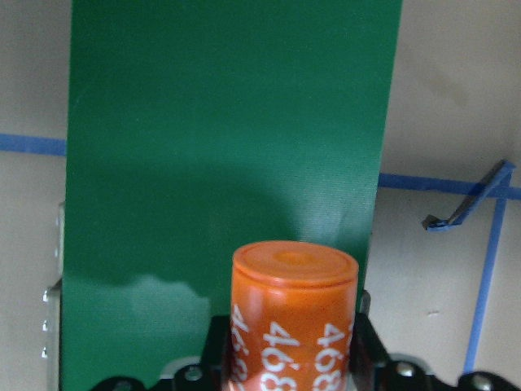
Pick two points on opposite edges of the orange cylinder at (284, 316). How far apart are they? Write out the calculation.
Physical span ≈ 4.5 cm
Opposite edges: (231, 314), (353, 319)
Span in the image = √((353 − 231)² + (319 − 314)²) = 122 px
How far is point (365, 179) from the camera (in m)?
0.192
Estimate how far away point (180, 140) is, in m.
0.172
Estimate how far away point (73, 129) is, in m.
0.162
